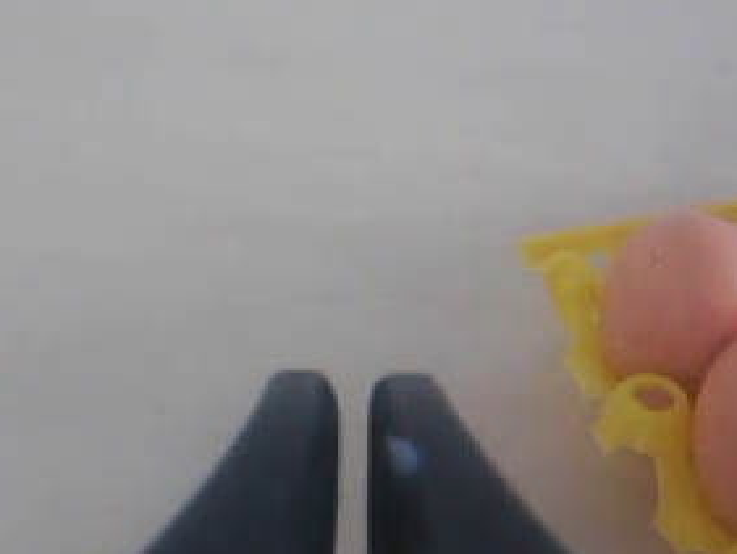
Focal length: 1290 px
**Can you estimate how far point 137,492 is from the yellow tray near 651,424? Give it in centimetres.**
13.0

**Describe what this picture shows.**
Two dark gripper fingers point over a plain pale surface, with part of a yellow plastic tray holding brown eggs at the right edge.

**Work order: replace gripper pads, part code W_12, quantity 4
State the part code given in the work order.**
W_12

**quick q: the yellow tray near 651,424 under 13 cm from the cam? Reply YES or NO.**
NO

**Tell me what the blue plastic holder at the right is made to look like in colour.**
It's yellow, not blue.

